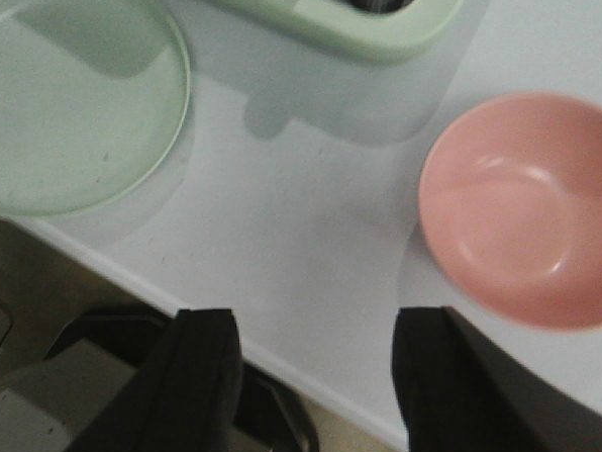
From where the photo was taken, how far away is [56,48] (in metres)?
0.349

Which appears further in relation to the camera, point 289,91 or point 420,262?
point 289,91

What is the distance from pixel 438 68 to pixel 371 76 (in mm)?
47

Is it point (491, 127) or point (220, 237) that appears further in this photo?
point (220, 237)

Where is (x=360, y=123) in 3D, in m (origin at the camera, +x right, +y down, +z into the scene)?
(0.040, -0.069, 0.336)

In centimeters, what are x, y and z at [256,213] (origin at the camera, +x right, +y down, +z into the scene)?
(-3.0, -0.8, 32.8)

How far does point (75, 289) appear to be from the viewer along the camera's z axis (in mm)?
1150

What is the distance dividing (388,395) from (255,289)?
0.104 meters

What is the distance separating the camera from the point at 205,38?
351 millimetres

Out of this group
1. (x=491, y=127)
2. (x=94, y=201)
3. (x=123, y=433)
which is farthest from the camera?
(x=94, y=201)

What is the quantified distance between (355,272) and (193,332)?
0.226m

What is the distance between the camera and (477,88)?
1.105ft

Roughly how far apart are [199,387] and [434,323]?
0.164 ft

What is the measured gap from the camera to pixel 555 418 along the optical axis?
0.238 ft

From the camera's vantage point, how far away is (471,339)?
96 mm

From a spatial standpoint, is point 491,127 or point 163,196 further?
point 163,196

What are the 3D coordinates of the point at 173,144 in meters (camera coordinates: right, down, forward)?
(-0.081, -0.052, 0.317)

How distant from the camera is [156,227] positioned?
1.080ft

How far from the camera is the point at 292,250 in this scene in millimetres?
323

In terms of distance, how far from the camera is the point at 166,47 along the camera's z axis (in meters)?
0.343

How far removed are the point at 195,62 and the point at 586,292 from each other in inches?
11.24

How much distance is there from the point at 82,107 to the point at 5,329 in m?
1.005

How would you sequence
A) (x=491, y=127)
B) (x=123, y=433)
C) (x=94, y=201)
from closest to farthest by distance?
(x=123, y=433), (x=491, y=127), (x=94, y=201)
